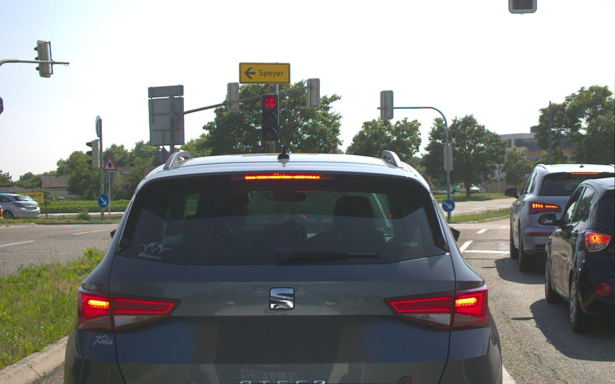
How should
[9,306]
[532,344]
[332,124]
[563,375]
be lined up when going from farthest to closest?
1. [332,124]
2. [9,306]
3. [532,344]
4. [563,375]

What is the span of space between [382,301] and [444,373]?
34 centimetres

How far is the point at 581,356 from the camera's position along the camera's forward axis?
30.0ft

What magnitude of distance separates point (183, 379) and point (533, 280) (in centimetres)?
1205

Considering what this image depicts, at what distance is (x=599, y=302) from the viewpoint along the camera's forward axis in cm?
993

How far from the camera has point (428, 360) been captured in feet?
13.1

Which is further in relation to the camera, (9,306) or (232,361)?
(9,306)

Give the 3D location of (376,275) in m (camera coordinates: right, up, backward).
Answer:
(0.26, -0.32, -4.05)

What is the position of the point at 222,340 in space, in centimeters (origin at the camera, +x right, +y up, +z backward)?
(-30, -55, -400)

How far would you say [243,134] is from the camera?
69913mm

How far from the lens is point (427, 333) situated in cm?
404

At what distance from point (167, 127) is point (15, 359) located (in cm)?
4520

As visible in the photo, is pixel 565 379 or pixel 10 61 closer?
pixel 565 379

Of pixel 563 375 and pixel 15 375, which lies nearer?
pixel 15 375

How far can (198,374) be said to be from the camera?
13.0ft

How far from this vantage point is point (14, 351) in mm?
8404

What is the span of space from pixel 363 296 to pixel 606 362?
561 centimetres

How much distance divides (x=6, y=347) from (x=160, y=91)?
45.1m

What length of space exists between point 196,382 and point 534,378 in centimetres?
473

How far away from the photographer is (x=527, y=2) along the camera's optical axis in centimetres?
2486

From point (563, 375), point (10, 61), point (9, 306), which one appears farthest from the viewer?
point (10, 61)

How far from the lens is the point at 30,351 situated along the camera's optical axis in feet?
27.7

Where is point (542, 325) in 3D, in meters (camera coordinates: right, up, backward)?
(2.36, -1.36, -10.92)
